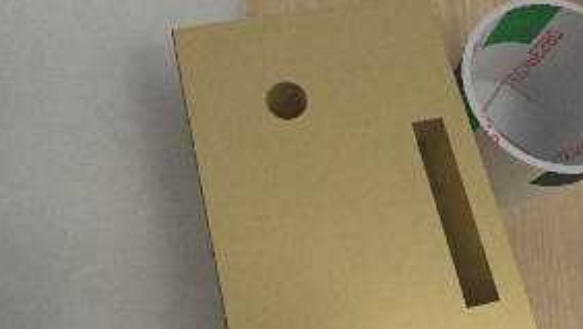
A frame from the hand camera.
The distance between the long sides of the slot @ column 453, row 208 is 1.0 centimetres.
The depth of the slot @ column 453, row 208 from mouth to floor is 1.8 centimetres.
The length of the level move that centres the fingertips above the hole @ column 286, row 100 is 9.0 centimetres.
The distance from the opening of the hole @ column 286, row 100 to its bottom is 2.2 centimetres.
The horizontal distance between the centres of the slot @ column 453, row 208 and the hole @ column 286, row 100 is 5.6 centimetres.
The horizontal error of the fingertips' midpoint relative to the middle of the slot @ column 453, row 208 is 8.0 centimetres.
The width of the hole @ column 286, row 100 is 1.2 centimetres.
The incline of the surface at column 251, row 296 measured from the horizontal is 0°.
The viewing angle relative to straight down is 19°.
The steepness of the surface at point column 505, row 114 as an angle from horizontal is 0°.
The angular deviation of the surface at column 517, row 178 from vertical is 2°.
